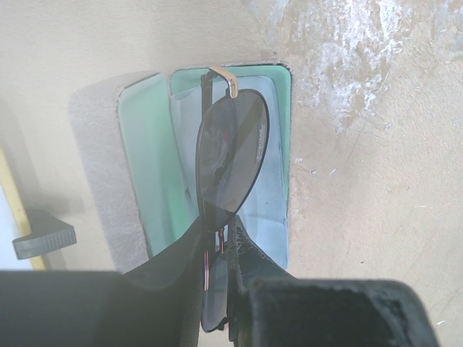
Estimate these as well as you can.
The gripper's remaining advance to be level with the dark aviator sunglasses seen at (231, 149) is 1.2 cm.
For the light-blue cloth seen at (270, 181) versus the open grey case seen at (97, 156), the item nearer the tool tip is the light-blue cloth.
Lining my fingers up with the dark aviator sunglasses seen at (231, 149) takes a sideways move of 0.7 cm right.
